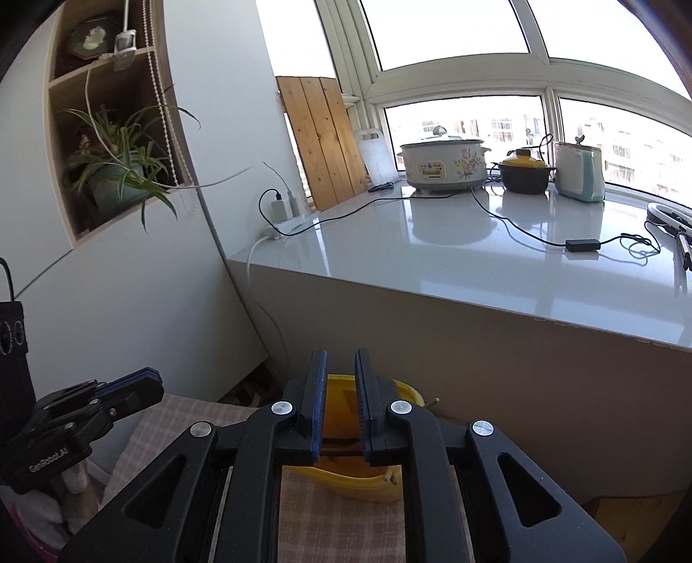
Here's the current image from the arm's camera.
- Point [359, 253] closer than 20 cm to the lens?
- No.
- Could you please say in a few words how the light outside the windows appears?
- Very bright and overexposed
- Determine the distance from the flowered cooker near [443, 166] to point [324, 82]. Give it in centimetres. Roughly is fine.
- My estimate is 49 cm.
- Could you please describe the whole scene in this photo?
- A dark gripper reaches toward a yellow container on a checked cloth, with part of another dark device at the left. Beyond it, a glossy white counter under large windows holds a flowered cooker, a small pot, a kettle-like appliance and some cables. A potted plant sits in a wall shelf on the left.
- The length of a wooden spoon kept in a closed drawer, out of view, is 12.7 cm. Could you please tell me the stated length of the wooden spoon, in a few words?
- 12.7 cm
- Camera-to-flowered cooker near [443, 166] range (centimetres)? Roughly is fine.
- Estimated at 62 cm.
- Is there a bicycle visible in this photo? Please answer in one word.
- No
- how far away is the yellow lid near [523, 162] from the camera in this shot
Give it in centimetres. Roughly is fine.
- It's about 54 cm away.
